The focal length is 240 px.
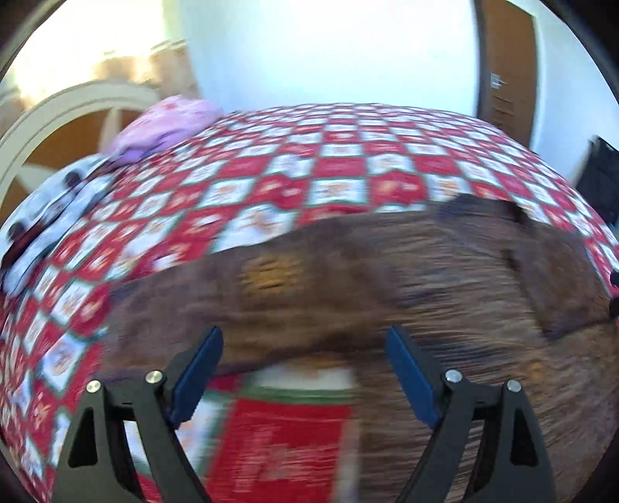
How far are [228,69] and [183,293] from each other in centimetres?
229.3

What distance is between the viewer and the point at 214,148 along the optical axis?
591 mm

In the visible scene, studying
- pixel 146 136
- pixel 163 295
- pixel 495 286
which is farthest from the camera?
pixel 146 136

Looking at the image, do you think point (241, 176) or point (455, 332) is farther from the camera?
point (241, 176)

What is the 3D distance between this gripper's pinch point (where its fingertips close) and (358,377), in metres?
0.065

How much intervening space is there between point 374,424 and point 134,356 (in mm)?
207

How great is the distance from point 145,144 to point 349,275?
0.983 m

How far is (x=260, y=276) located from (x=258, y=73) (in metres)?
2.192

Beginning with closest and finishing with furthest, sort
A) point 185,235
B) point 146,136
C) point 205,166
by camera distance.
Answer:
point 185,235
point 205,166
point 146,136

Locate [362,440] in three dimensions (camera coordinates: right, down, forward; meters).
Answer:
(0.039, 0.114, 0.118)

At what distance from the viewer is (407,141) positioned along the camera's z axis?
481 mm

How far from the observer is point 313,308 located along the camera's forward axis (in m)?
0.194

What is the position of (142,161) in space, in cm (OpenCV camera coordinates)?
(-60.3, -38.6, 68.5)

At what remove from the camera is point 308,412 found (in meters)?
0.141

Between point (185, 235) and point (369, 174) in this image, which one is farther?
point (369, 174)

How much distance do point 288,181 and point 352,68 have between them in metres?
1.916

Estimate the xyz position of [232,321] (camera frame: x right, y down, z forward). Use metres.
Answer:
(-0.060, 0.049, 0.193)

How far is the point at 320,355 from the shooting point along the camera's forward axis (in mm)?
170

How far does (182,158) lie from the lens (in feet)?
1.923

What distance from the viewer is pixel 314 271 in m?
0.226

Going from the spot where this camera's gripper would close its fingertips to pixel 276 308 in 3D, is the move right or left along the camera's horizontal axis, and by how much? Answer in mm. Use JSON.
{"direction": "left", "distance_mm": 22}

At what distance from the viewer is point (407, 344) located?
89 mm

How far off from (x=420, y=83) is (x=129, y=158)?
2.212m

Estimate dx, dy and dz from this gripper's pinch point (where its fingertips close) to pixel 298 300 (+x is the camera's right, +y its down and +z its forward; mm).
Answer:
(-4, -3, 72)

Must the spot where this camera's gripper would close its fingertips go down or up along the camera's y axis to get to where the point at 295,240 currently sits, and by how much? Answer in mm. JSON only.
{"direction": "up", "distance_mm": 61}

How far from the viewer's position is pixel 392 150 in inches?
17.13

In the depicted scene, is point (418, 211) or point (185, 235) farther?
point (185, 235)
